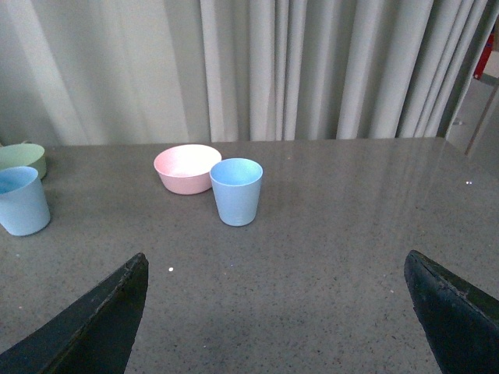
**I'd like the real length of the cup @ column 236, row 177, please.**
104 mm

**Teleop here, how wide is the cup @ column 236, row 177 so I can set the jaws?**
64 mm

**What distance separates the cup @ column 236, row 177 from the camera?**
490 mm

